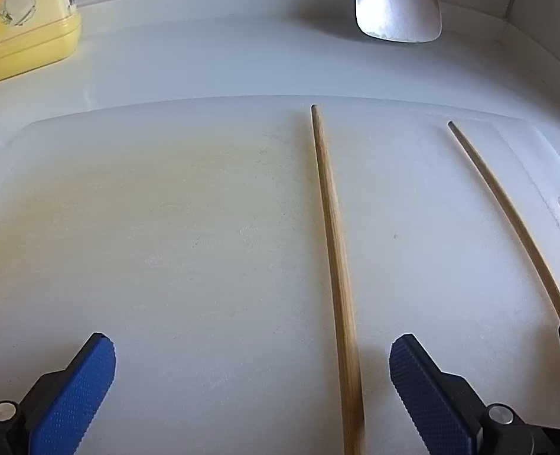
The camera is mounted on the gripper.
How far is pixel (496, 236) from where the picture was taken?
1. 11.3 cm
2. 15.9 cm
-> 2
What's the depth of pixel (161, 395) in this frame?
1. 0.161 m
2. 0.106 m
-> 2
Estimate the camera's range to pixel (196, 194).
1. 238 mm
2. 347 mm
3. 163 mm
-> 3
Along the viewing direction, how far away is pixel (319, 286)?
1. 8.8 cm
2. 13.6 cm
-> 2
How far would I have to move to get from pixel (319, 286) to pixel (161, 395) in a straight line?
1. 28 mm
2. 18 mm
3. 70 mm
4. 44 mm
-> 3
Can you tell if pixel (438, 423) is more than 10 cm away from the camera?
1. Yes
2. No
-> 2
